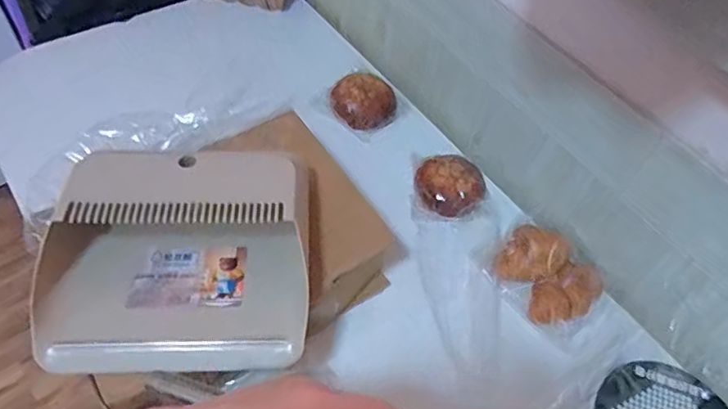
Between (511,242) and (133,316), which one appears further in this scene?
(511,242)

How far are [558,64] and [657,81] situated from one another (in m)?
0.14

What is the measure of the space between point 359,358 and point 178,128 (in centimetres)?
42.8

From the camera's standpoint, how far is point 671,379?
26.56 inches

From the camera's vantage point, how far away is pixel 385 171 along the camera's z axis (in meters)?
0.85

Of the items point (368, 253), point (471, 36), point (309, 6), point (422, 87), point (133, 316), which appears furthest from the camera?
point (309, 6)

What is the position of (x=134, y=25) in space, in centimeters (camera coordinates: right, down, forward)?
(-41.1, -32.1, 99.7)

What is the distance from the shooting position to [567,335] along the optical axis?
0.69 m

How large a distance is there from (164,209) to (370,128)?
0.41 m

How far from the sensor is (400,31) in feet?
3.07

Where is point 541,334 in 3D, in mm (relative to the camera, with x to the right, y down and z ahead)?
(225, 164, 695)

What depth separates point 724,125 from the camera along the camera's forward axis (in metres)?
0.55

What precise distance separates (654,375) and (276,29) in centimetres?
83.9

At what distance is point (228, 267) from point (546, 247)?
41.4 centimetres

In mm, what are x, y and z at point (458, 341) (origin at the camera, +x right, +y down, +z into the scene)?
(119, 174, 697)

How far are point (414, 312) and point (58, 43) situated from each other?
0.75m

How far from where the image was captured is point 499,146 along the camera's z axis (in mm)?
832

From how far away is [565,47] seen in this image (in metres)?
0.67

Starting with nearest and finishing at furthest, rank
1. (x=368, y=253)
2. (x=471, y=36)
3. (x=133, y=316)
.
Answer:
(x=133, y=316) < (x=368, y=253) < (x=471, y=36)

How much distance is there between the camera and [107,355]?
544 mm

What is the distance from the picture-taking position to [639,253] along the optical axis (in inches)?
27.48

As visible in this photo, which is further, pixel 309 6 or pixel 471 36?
pixel 309 6

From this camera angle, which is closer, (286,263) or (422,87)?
(286,263)
